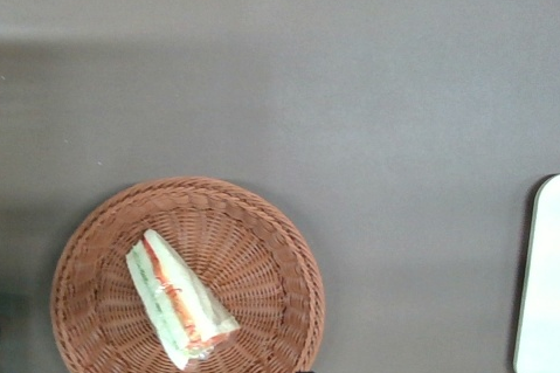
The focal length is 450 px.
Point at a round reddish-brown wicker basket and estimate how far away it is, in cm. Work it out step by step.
Location: (248, 253)
Edge pixels: (52, 306), (323, 306)
Apparent span = 323 - 52 = 271 px
Real span: about 29.2 cm
Distance = focal length * real span / apparent span = 450 * 29.2 / 271 = 48.5 cm
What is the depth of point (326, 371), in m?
0.557
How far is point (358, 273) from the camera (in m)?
0.538
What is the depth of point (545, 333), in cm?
54.9
